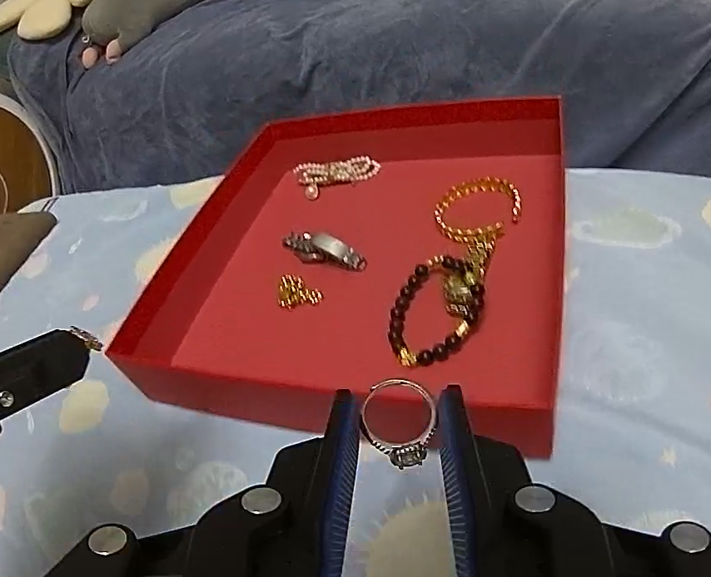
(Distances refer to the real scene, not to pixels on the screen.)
A straight line from the spot at (579, 150) to the spot at (564, 329) would be 0.54m long.
The camera sees the spot at (365, 117) at a depth of 0.38m.
In the real scene, the spot at (145, 221) and the spot at (553, 71) are separated by 0.58m, point to point.
Along the depth axis, the spot at (579, 150) lies beyond the spot at (86, 427) by 0.39m.
Depth-wise, the spot at (94, 22) exceeds the spot at (564, 329) by 0.75m.
Weighing the spot at (553, 71) against the spot at (145, 221) for camera distance, the nearer is the spot at (145, 221).
The actual distance between the spot at (365, 117) and the spot at (94, 22) is close to 1.03m.
